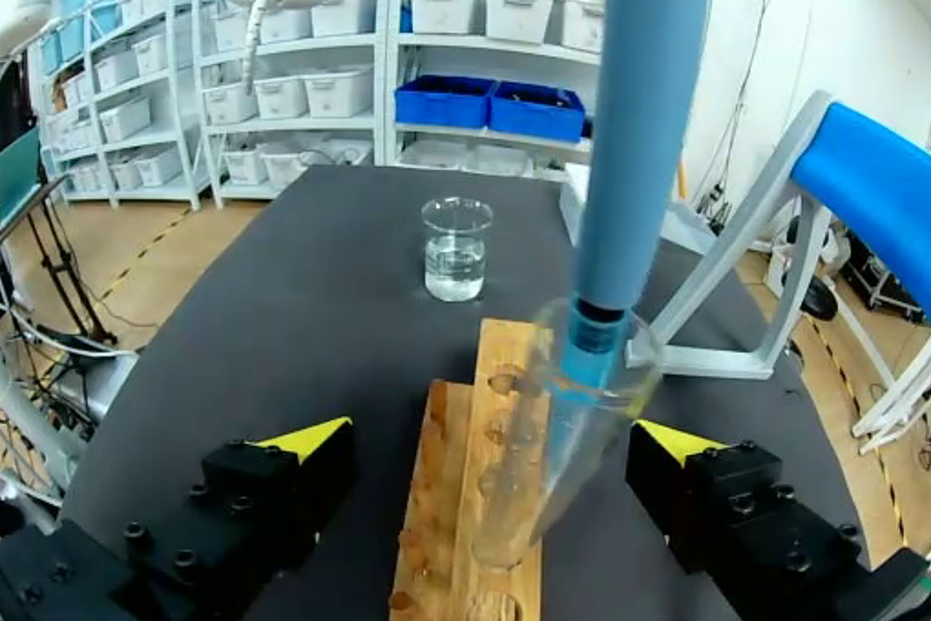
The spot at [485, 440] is eighty-seven millimetres above the work surface.
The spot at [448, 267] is forty millimetres above the work surface.
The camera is two hundred forty-seven millimetres above the work surface.
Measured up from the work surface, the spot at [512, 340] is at eighty-six millimetres.
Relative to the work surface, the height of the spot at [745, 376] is zero millimetres.
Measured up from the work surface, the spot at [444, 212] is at seventy-six millimetres.
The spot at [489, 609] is forty-seven millimetres above the work surface.
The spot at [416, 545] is seventeen millimetres above the work surface.
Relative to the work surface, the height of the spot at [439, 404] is fifteen millimetres.
